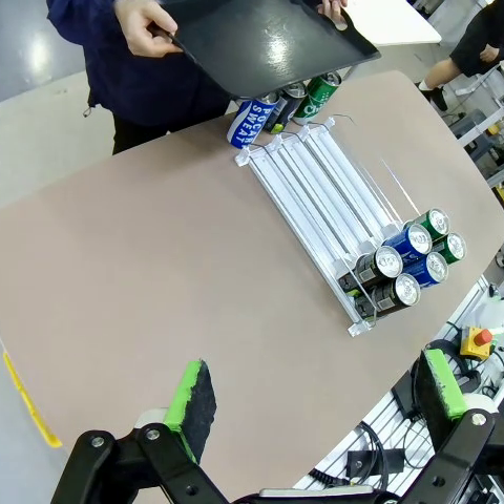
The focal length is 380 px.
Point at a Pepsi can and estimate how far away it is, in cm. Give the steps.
Position in the image: (255, 110)
Edges: (238, 110), (263, 124)
Apparent span = sqrt((263 - 238)^2 + (124 - 110)^2) = 29 px
Physical span ≈ 4.8 cm
Depth = focal length * physical span / apparent span = 380 * 4.8 / 29 = 62.9 cm
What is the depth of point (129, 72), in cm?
57.9
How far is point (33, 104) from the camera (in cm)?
138.9
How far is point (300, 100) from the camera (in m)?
0.631
